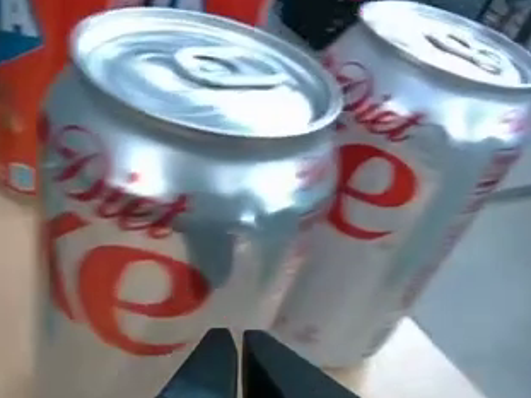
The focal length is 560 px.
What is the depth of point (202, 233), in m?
0.110
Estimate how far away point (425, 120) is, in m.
0.145
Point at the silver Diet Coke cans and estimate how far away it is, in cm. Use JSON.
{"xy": [173, 217], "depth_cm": 10.9}
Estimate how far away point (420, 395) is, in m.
0.219
